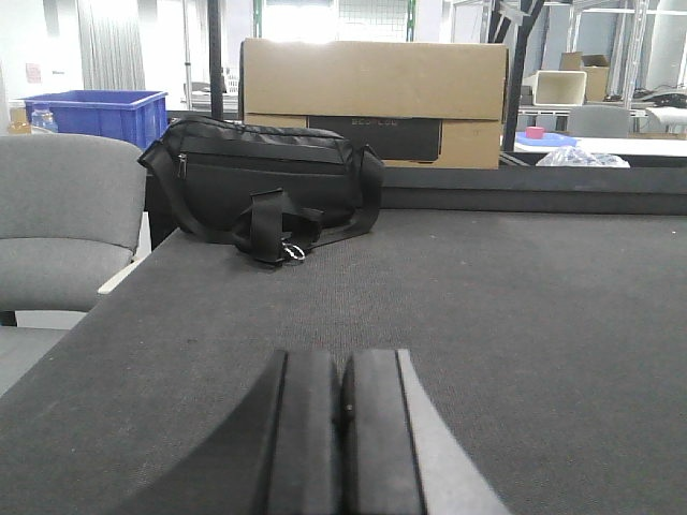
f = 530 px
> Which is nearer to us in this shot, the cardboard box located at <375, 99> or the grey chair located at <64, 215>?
The cardboard box
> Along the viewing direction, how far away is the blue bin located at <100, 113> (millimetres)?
1399 mm
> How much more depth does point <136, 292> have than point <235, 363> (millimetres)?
143 mm
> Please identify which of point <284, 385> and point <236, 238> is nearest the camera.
Point <284, 385>
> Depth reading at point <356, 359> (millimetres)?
100 mm
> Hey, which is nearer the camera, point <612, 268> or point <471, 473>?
Point <471, 473>
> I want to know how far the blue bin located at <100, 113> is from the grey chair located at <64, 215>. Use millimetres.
351 mm
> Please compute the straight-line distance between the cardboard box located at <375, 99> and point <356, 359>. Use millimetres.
849 mm
